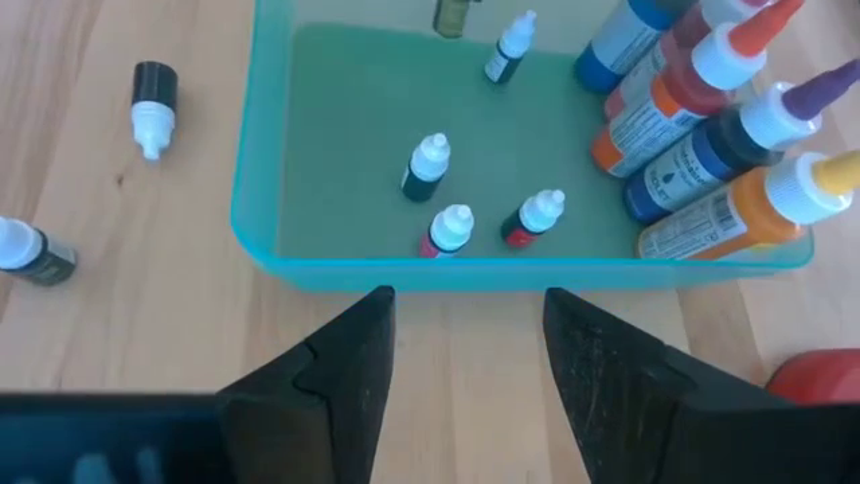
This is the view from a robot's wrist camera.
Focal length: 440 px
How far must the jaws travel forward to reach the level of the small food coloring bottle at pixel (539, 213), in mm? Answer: Approx. 103 millimetres.
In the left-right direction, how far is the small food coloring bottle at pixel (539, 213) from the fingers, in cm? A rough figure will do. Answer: 4 centimetres to the right or so.
